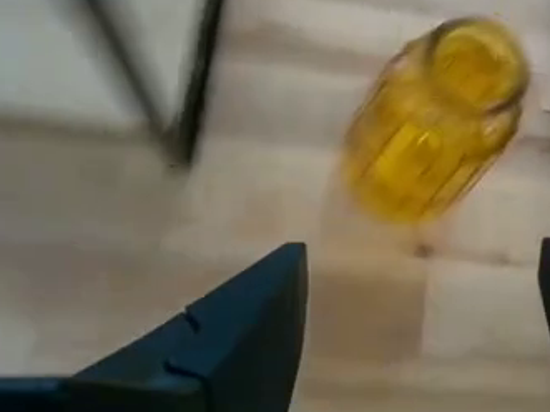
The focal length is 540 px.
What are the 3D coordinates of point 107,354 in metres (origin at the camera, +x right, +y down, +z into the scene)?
(-0.071, 0.064, 0.254)

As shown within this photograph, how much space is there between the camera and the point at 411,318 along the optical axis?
9.96 inches

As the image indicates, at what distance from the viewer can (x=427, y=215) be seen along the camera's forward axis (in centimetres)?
24.7

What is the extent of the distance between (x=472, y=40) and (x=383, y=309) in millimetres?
133

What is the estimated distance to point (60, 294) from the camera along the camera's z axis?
259 mm

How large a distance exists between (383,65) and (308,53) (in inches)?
1.57

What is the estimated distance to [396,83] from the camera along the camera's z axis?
0.192 metres

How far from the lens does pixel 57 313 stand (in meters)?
0.258

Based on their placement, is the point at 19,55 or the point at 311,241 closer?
the point at 19,55

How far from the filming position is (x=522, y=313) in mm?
251

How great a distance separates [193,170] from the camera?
0.270 m

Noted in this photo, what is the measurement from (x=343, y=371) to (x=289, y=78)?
5.73 inches

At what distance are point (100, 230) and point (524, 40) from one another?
240mm

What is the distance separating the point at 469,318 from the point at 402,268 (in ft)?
0.132

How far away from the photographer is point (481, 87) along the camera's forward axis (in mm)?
173

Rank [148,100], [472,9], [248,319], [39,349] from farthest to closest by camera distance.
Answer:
[472,9] → [39,349] → [148,100] → [248,319]

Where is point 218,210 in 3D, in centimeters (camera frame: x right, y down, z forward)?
(-2.5, 0.2, 26.6)

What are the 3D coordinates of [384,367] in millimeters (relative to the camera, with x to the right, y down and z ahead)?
(51, 75, 249)

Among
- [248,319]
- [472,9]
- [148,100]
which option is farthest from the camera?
[472,9]

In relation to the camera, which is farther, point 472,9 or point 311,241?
point 472,9

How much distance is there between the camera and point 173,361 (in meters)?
0.064

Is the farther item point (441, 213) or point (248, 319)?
point (441, 213)

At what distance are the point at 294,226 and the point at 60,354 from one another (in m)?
0.114
